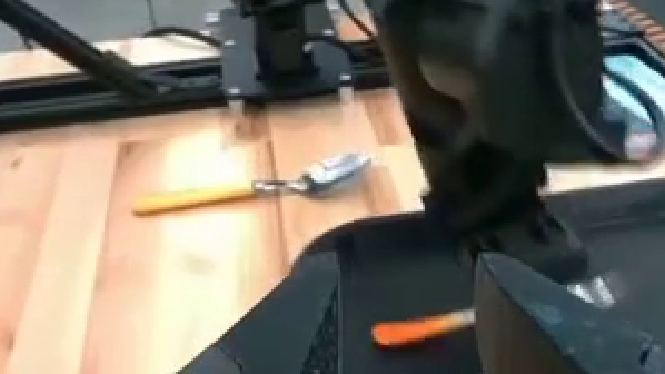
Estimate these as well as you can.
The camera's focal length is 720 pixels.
I'd like to know which is nearer the camera: the surface at <512, 148> or the surface at <259, 212>.

surface at <512, 148>

Please tell me the depth of the surface at <172, 254> as seen from the camera. (in cm) Number only.

53.6

Between the surface at <172, 254> and the surface at <292, 128>, what's the distance? (in cm) Number only.

18.9

What's the depth to the surface at <630, 72>? (in cm) Number only.

70.8

Say which is more distant from the camera: the surface at <239, 212> or the surface at <292, 128>.

surface at <292, 128>

Need depth of the surface at <399, 112> from the camera. (in cm) Number only.

68.5

Estimate the true distance between the surface at <259, 212> and the surface at <399, 112>. (in cm) Number only.

19.0

